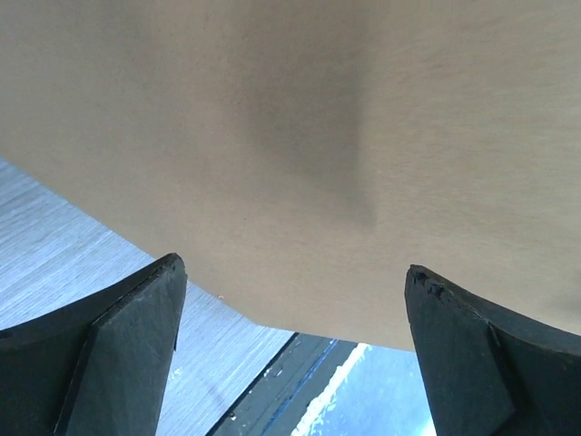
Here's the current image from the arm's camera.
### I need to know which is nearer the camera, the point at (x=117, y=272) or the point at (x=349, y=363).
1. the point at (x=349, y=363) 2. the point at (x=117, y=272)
2.

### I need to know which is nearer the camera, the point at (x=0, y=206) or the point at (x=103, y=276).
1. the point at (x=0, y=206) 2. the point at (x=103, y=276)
1.

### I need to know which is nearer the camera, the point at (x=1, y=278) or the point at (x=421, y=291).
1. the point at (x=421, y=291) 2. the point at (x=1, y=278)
1.

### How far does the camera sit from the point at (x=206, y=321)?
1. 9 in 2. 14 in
2.

